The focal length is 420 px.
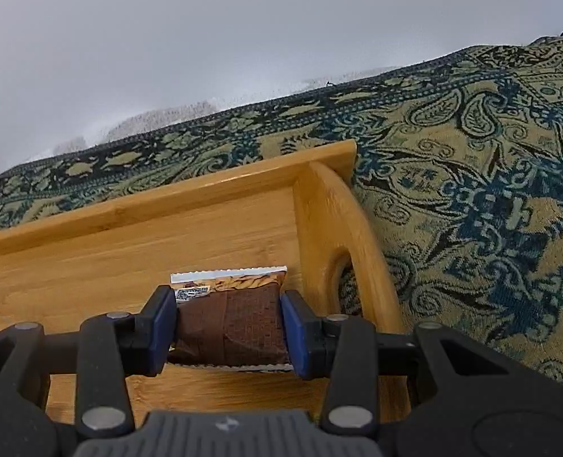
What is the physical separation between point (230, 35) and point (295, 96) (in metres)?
0.095

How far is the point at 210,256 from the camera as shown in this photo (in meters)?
0.234

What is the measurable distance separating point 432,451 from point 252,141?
297 millimetres

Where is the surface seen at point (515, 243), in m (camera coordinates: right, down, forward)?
(0.122, 0.010, 0.195)

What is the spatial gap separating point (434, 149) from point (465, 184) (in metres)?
0.042

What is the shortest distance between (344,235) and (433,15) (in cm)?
33.0

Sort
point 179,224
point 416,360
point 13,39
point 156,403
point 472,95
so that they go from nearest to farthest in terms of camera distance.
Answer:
point 416,360 → point 156,403 → point 179,224 → point 472,95 → point 13,39

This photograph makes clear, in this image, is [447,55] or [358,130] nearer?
[358,130]

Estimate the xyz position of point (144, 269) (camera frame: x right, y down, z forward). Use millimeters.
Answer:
(-80, 25, 240)

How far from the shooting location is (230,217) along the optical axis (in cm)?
25.2

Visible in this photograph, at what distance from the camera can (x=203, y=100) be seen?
1.449 ft

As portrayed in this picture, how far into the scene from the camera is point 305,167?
24.6cm

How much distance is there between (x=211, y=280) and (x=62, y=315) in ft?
0.466

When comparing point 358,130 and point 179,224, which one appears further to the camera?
point 358,130

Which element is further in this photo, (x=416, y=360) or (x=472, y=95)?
(x=472, y=95)

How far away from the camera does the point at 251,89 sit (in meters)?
0.437

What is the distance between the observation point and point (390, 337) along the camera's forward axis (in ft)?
0.307

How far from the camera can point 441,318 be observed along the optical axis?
0.587 ft

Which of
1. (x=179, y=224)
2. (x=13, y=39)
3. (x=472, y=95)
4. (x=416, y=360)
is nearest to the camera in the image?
(x=416, y=360)

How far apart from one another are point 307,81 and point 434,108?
16.7 cm

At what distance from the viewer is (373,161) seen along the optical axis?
272mm

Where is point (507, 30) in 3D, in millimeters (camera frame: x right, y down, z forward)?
(264, -215, 393)

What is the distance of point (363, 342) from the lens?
0.088 meters
